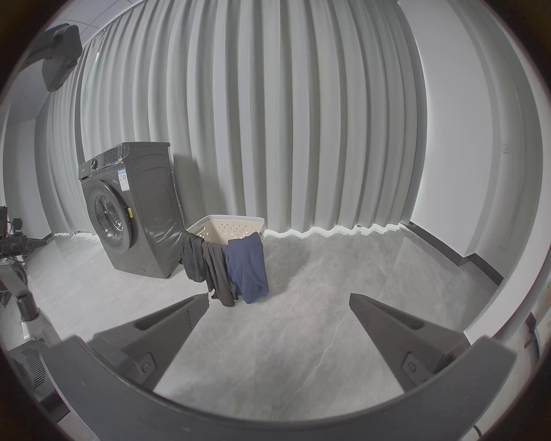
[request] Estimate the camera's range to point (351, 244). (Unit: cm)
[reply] About 116.1 centimetres.
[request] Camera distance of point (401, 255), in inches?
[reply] About 37.9 inches.
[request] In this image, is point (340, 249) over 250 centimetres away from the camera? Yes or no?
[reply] No.
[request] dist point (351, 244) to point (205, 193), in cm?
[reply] About 127.5 centimetres.
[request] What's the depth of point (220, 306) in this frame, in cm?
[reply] About 67.5 centimetres.
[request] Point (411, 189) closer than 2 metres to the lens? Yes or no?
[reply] Yes.
